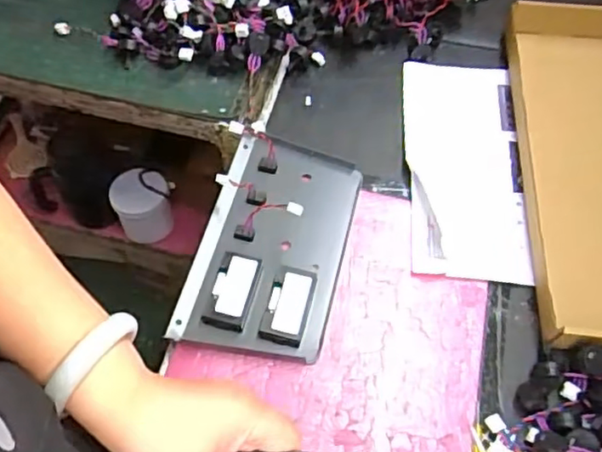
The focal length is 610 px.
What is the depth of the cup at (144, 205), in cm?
108.1
